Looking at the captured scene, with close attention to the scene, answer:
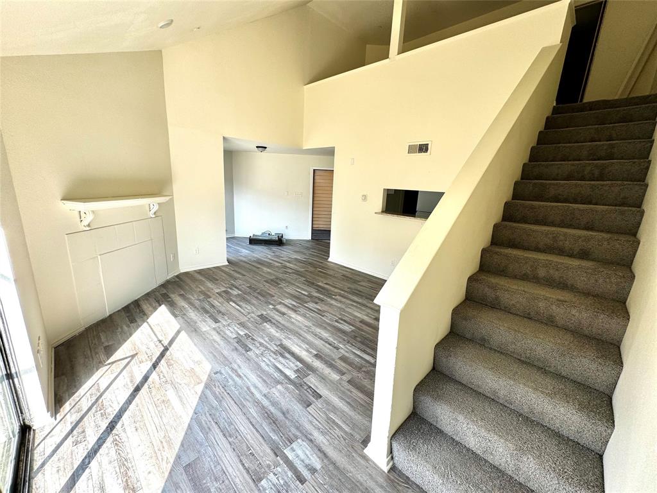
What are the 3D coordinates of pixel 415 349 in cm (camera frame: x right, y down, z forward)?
(50, 60, 155)

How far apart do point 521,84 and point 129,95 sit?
4302 mm

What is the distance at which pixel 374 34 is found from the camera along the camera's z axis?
19.8 feet

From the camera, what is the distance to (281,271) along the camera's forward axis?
5051mm

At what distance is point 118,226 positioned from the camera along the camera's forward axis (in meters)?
3.21

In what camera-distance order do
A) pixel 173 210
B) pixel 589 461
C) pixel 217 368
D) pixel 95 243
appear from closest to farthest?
pixel 589 461 → pixel 217 368 → pixel 95 243 → pixel 173 210

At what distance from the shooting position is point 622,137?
2402 millimetres

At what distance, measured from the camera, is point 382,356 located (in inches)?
56.6

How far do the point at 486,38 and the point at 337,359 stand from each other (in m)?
4.02

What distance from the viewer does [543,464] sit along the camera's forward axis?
122 centimetres

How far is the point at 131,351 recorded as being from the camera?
2578 millimetres

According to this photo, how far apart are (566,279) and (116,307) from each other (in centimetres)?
453

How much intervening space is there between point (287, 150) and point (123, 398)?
18.7 feet

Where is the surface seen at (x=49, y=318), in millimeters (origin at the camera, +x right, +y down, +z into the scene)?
(-2641, 676, 2520)

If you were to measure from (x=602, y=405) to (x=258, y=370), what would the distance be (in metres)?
2.26

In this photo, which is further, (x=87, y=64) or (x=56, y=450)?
(x=87, y=64)

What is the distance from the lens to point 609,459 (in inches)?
44.4

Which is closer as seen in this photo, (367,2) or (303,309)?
(303,309)

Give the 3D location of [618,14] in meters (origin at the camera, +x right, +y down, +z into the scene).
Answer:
(4.41, -3.53, 4.05)

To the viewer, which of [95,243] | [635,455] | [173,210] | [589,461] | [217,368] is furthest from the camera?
[173,210]

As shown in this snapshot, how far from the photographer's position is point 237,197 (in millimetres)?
7652

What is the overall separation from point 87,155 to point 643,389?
4.39 meters
